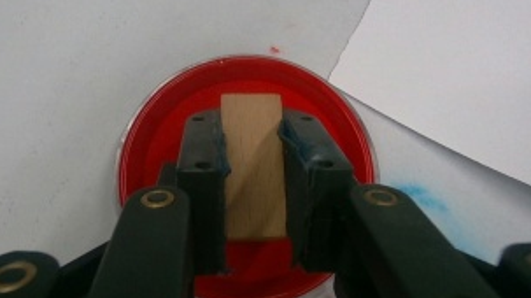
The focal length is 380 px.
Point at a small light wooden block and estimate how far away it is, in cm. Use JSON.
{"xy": [251, 109], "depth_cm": 10.3}
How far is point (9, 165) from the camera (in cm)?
13.0
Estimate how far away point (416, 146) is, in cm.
13.0
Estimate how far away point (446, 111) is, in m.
0.132
